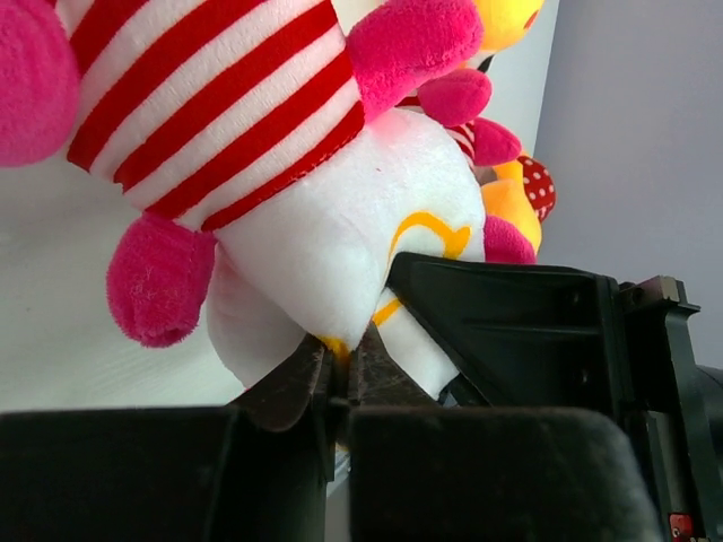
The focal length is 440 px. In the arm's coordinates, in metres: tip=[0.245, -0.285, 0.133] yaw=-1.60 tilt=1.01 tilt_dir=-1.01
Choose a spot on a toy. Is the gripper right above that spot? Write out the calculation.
Toy: at (285, 172)
Going straight down, the gripper lands at: (156, 252)
Error right in the image ≈ -0.026 m, ignoring height (the point only appears right of the landing spot because of the viewpoint)
Error up in the image ≈ 0.055 m
Image right, in the arm's axes = (cos(yaw), sin(yaw)) = (cos(-1.60), sin(-1.60)) = (-0.029, -1.000)
Image up, in the arm's axes = (-sin(yaw), cos(yaw)) = (1.000, -0.029)
Move = error right × image right + error up × image up = -0.026 × (-0.029, -1.000) + 0.055 × (1.000, -0.029) = (0.056, 0.024) m
Target = tip + move = (0.245, -0.285) + (0.056, 0.024) = (0.301, -0.261) m
Length of the move = √(0.056² + 0.024²) = 0.061 m
Lined up (within 0.02 m)? 0.061 ≥ 0.02, so no
